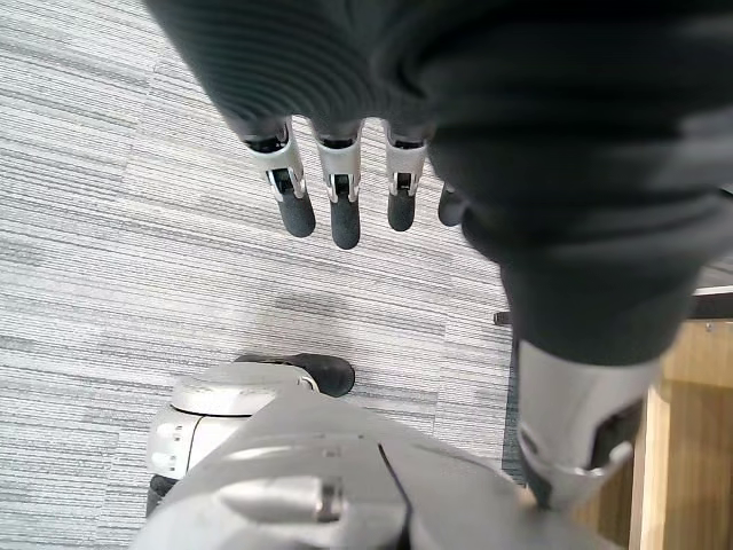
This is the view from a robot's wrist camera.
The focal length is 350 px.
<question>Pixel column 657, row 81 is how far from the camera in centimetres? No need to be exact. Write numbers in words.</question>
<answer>Four centimetres.</answer>
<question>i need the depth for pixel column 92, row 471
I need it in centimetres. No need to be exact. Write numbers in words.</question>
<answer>Forty-eight centimetres.</answer>
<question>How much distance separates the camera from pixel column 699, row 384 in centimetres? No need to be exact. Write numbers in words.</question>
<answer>Thirty-eight centimetres.</answer>
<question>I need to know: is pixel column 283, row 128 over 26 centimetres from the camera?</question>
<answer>No.</answer>
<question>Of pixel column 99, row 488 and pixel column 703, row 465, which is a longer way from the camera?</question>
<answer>Pixel column 99, row 488.</answer>
